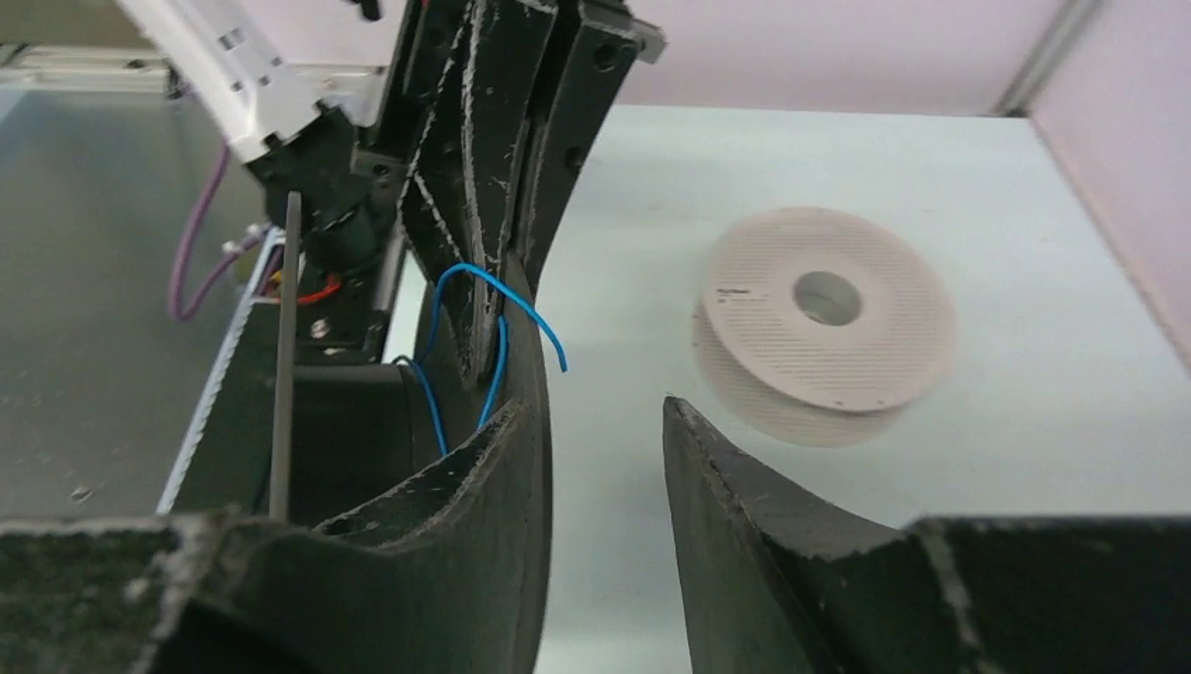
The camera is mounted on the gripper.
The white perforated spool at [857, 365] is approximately 0.192 metres in width.
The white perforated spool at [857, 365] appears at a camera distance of 0.442 metres.
